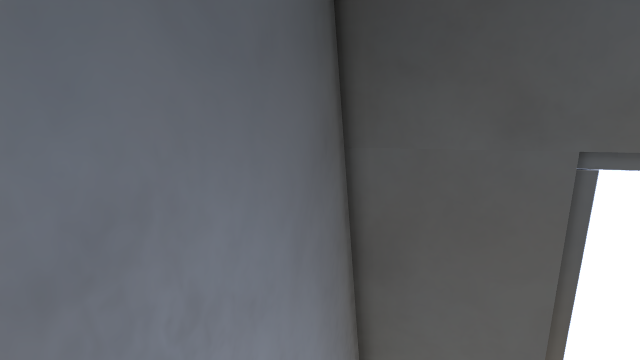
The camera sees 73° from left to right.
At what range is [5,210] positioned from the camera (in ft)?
0.68

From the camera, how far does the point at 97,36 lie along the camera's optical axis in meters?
0.26

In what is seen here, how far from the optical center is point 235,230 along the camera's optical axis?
0.43 m

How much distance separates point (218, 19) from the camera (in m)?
0.38

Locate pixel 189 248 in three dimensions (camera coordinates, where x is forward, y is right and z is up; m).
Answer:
(0.355, -0.108, -0.057)

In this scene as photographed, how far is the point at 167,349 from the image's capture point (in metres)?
0.33

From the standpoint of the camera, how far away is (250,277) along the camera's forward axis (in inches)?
18.29

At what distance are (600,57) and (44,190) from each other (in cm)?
72.9

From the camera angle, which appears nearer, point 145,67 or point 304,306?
point 145,67

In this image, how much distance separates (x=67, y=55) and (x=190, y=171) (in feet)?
0.44

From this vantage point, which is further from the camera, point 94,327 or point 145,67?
point 145,67

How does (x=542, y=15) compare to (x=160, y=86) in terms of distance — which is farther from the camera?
(x=542, y=15)

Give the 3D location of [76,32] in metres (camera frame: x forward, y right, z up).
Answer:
(0.242, -0.137, 0.083)

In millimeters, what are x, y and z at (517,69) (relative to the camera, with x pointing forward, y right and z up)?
(684, 314, 176)

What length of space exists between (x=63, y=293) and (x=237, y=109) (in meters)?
0.23

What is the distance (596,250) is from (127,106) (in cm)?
87.7

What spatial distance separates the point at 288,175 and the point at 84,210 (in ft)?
1.06

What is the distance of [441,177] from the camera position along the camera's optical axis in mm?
796

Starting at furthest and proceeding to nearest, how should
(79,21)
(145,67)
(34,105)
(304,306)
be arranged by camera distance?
(304,306)
(145,67)
(79,21)
(34,105)

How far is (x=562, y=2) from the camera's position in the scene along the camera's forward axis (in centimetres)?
63.0

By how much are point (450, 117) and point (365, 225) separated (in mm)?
280

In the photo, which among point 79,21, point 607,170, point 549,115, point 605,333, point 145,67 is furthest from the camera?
point 605,333

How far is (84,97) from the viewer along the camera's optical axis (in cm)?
24.9
